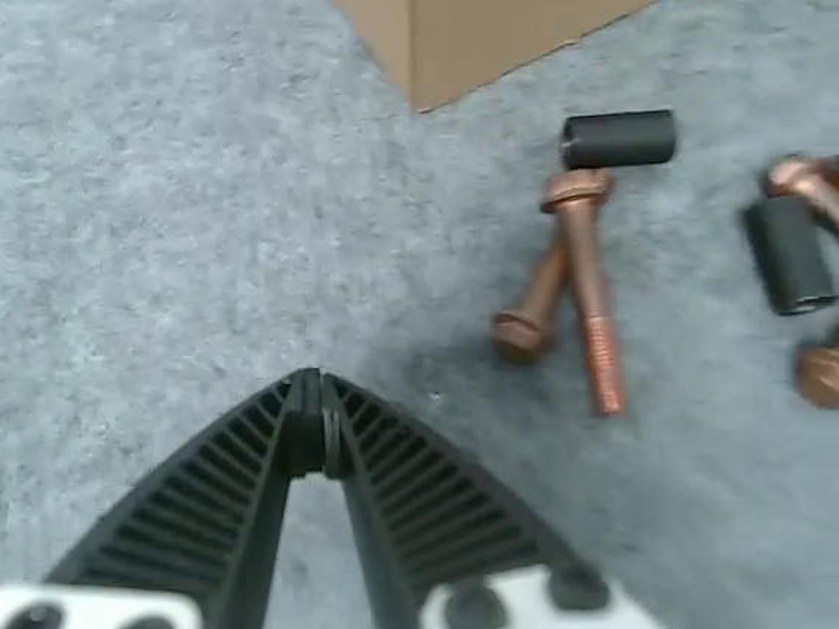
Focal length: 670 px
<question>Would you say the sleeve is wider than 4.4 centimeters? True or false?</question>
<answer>false</answer>
